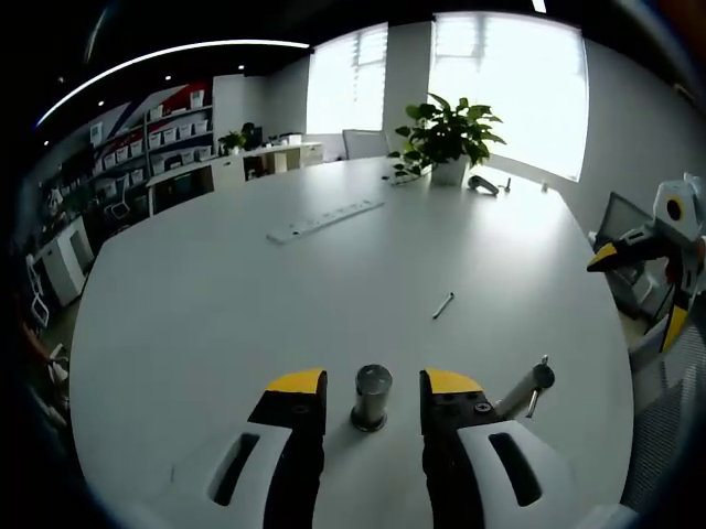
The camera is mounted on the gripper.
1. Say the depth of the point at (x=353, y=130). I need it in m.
1.48
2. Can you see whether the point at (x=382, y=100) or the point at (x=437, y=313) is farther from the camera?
point at (x=382, y=100)
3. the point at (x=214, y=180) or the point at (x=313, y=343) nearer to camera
point at (x=313, y=343)
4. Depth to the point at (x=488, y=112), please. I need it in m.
0.62
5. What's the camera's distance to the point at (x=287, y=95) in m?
3.51
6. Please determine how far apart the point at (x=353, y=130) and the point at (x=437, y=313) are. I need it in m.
1.64
